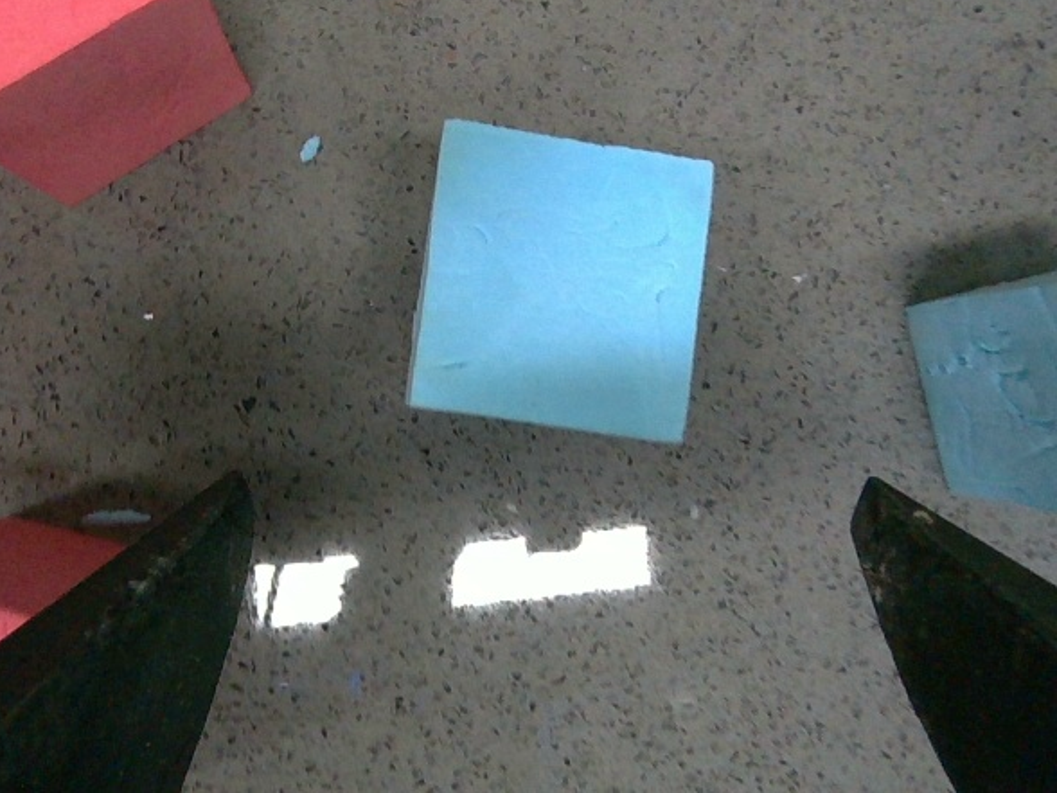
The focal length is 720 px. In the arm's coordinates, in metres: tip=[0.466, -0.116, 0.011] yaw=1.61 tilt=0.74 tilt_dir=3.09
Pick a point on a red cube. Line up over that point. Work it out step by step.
Red cube: at (69, 51)
Spot straight below the gripper: (479, 515)
Offset right in the image ≈ -0.090 m
Offset up in the image ≈ 0.085 m
Image right, in the arm's axes = (cos(yaw), sin(yaw)) = (cos(1.61), sin(1.61)) = (-0.039, 0.999)
Image up, in the arm's axes = (-sin(yaw), cos(yaw)) = (-0.999, -0.039)
Move = offset right · image right + offset up · image up = -0.090 · (-0.039, 0.999) + 0.085 · (-0.999, -0.039) = (-0.081, -0.093) m
Target = tip + move = (0.466, -0.116) + (-0.081, -0.093) = (0.385, -0.209) m
Distance to move = √((-0.081)² + (-0.093)²) = 0.123 m
Lined up before moving (within 0.02 m)? 0.123 ≥ 0.02, so no
